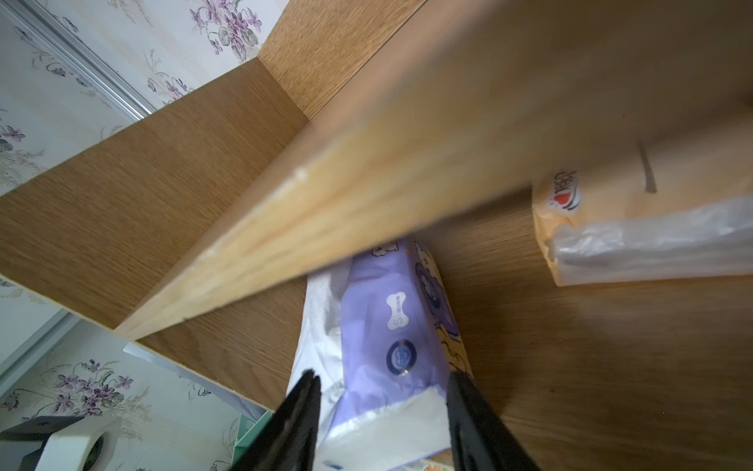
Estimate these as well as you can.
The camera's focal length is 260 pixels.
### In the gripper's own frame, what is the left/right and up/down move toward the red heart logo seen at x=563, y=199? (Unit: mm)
Right by 92 mm and up by 44 mm

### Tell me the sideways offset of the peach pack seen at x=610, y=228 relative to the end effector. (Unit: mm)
Right by 104 mm

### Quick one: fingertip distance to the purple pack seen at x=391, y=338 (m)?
0.037 m

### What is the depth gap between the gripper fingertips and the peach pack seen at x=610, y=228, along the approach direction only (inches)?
1.8 in

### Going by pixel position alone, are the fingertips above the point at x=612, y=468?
Yes

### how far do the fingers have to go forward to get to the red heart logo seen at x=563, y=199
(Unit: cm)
6.4 cm

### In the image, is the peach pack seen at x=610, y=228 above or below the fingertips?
Above

